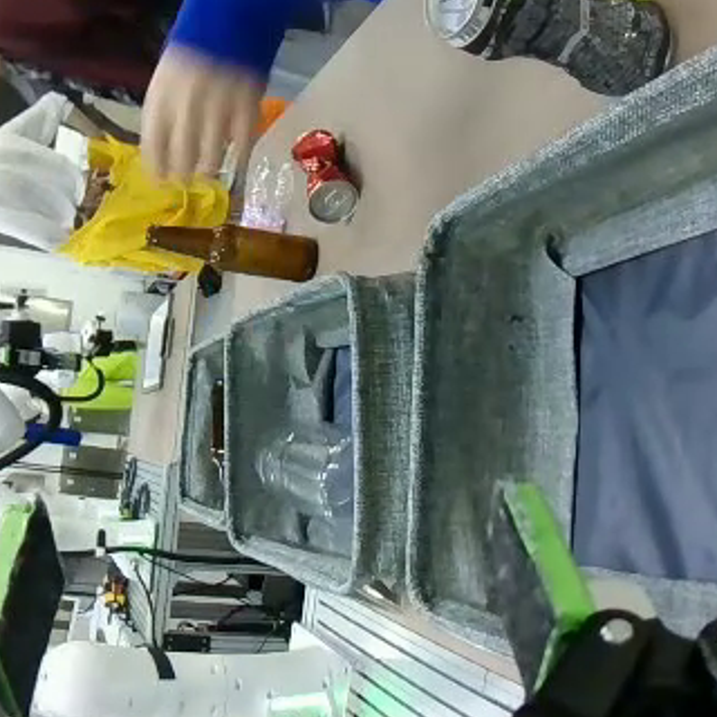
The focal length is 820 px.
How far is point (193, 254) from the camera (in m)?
0.898
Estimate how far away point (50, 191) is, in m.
2.638
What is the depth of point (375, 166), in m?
0.780
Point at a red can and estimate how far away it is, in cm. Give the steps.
Position in the image: (317, 151)
Edge pixels: (311, 130), (339, 220)
Span in the image = sqrt((339 - 311)**2 + (220 - 130)**2) = 94 px
Physical span ~ 10.5 cm
Distance = focal length * physical span / span in the image = 820 * 10.5 / 94 = 91.6 cm
